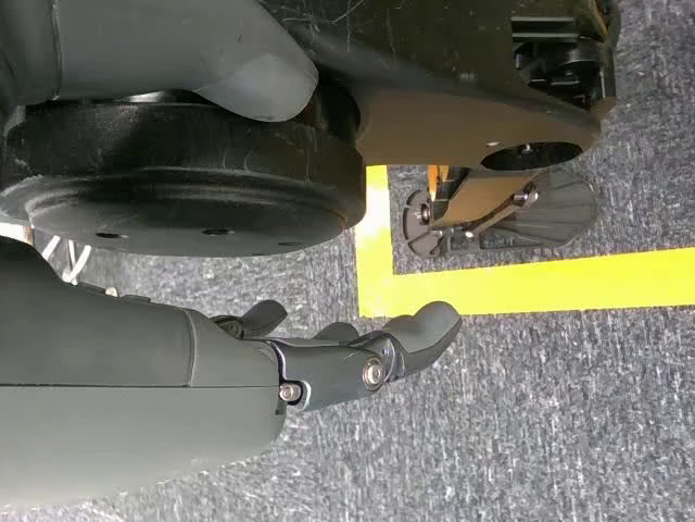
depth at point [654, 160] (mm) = 227
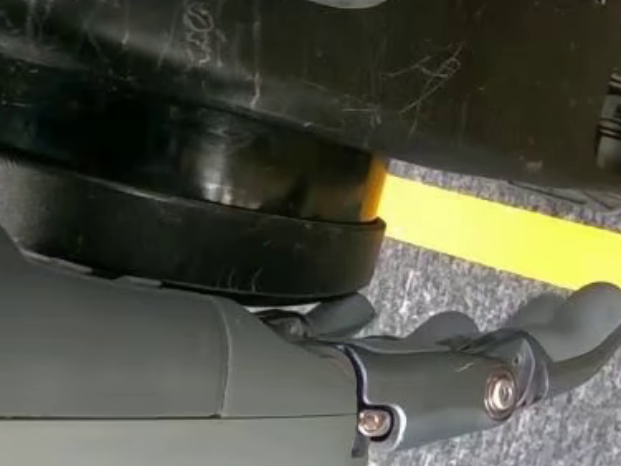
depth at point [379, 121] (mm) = 99
